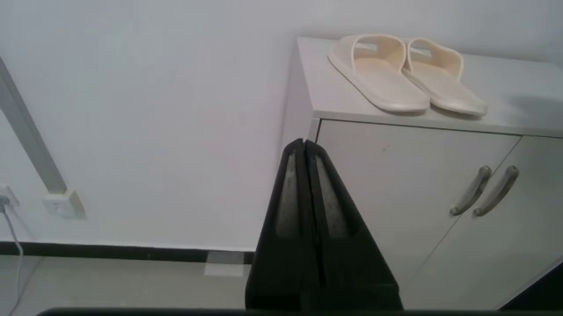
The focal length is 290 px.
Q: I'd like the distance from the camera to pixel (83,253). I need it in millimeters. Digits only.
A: 960
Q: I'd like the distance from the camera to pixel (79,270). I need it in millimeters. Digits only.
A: 946
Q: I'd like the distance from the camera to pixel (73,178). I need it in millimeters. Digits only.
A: 776
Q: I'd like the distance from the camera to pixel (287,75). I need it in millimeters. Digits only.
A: 632
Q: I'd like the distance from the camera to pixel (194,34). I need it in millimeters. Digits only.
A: 580
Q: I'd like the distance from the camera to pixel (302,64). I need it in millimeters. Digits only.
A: 449
